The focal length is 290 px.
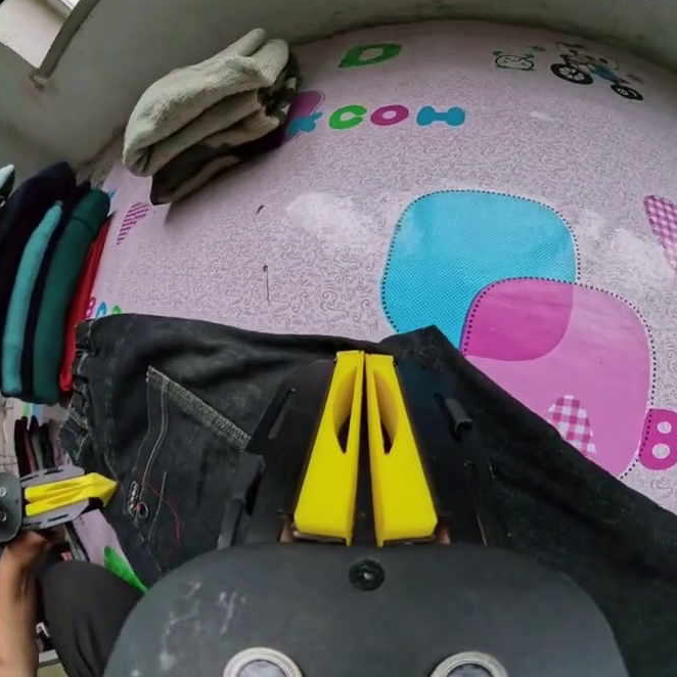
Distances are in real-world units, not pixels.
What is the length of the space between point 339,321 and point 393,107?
0.997 ft

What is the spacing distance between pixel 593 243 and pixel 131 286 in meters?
0.619

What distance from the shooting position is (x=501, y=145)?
0.781 feet

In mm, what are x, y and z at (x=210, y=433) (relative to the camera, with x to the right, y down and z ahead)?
(-117, 83, 239)

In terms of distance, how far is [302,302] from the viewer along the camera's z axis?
0.897 feet

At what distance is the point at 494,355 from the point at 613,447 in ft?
0.397

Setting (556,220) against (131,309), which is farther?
(131,309)

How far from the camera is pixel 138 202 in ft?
1.688

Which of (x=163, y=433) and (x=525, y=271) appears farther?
(x=163, y=433)

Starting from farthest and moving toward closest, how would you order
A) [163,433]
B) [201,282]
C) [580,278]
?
[201,282], [163,433], [580,278]

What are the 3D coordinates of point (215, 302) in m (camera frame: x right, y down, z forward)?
(-0.144, -0.042, 0.320)

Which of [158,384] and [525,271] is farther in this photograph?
[158,384]

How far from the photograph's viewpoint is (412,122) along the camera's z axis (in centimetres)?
28.9

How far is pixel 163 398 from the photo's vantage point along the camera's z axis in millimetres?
270

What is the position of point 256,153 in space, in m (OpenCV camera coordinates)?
(-0.126, -0.271, 0.372)

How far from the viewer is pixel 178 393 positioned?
0.262 meters

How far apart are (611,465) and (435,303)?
192mm

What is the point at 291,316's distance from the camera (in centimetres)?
27.4

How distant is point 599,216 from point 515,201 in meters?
0.085

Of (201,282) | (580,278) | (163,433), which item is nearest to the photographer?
(580,278)

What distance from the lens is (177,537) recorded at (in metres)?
0.232

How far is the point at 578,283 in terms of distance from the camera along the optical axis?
181mm

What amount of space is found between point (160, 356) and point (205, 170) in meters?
0.293
